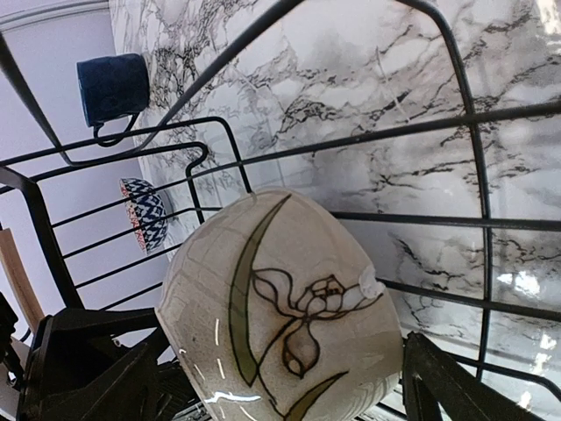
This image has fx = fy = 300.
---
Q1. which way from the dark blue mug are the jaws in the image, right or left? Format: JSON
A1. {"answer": "right"}

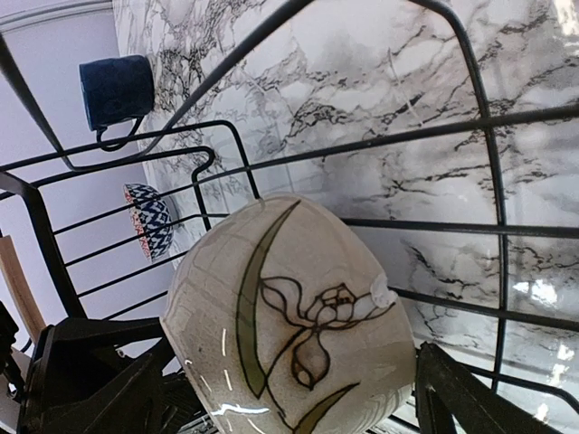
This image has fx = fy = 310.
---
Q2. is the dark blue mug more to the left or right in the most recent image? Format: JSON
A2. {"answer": "left"}

